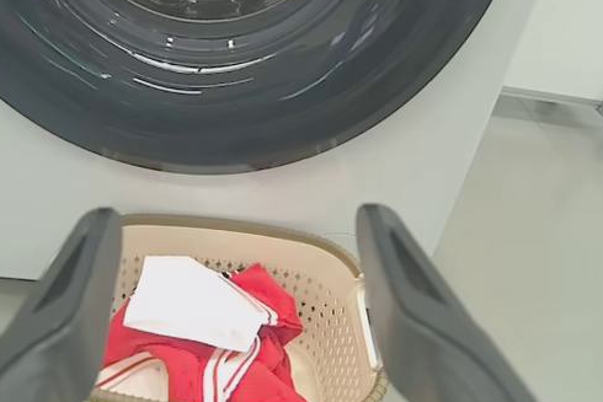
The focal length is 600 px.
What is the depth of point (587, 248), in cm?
90.4
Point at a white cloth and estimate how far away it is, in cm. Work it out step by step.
Location: (192, 304)
Edges: (137, 287), (271, 318)
Size in pixels = √((271 − 137)² + (318 − 287)²) = 138 px
Physical size ≈ 12.6 cm
Depth = focal length × physical size / size in pixels = 600 × 12.6 / 138 = 54.8 cm
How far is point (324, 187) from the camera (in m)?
0.627
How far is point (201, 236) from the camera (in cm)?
62.0
